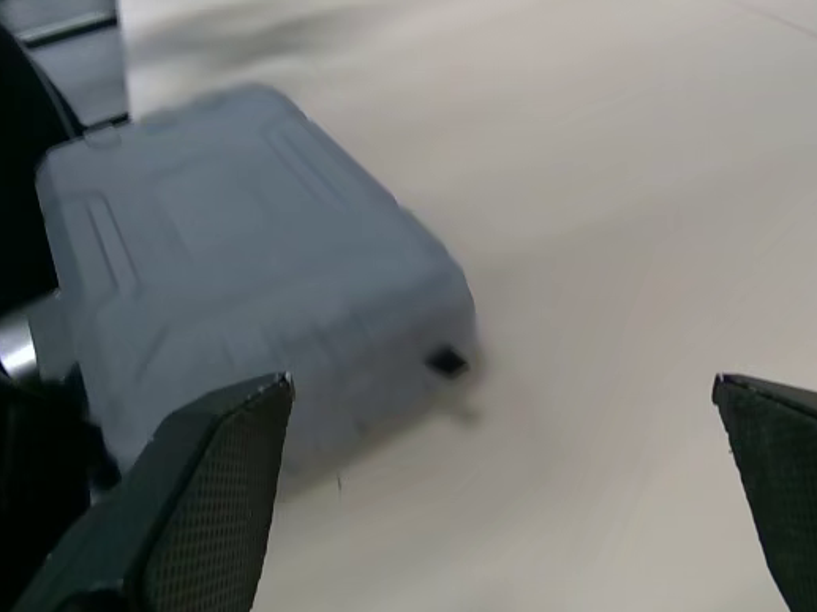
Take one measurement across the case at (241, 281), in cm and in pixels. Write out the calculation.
Actual span ≈ 11.6 cm
Endpoints: (83, 374), (391, 194)
Apparent span = sqrt((391 - 83)^2 + (374 - 194)^2) = 357 px
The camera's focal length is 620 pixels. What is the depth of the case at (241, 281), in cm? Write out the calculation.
Depth = focal length * actual span / apparent span = 620 * 11.6 / 357 = 20.1 cm
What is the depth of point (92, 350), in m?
0.19
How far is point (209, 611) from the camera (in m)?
0.07
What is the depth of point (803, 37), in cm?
33.3
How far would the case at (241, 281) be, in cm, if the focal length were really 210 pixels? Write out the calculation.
Depth = focal length * actual span / apparent span = 210 * 11.6 / 357 = 6.8 cm
